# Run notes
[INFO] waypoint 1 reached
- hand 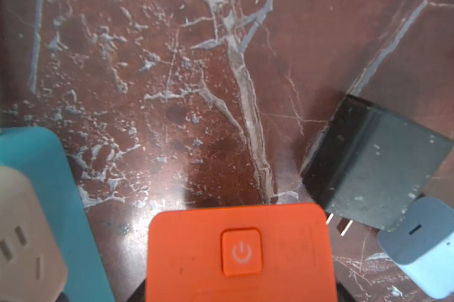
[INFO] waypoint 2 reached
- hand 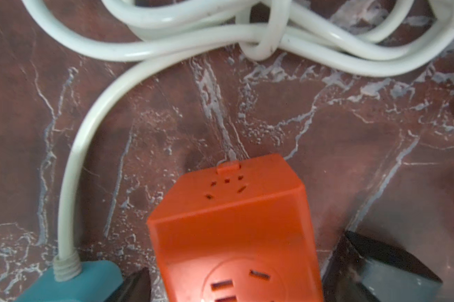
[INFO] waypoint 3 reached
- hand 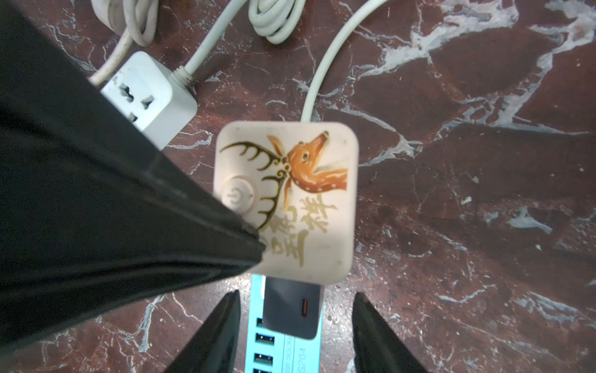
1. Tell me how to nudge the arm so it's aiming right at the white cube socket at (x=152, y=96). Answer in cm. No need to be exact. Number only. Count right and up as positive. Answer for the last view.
-11, 7
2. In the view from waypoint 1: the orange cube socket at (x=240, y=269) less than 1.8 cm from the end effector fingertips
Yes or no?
No
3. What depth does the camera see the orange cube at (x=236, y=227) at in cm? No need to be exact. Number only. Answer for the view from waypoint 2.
8
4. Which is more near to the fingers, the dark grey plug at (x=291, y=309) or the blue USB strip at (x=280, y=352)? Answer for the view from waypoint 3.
dark grey plug
